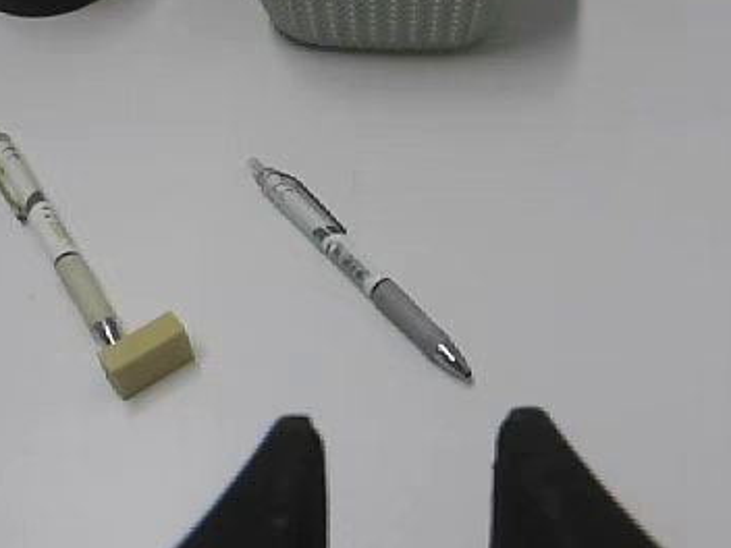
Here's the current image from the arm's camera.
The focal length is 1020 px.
what depth is the point at <140, 173> at
45.8 cm
what depth is the point at <73, 480> at
36.8 cm
what depth is the point at <678, 459> at
36.6 cm
what depth is the point at <362, 310> at
41.1 cm
what depth is the point at <341, 275> at
42.2 cm
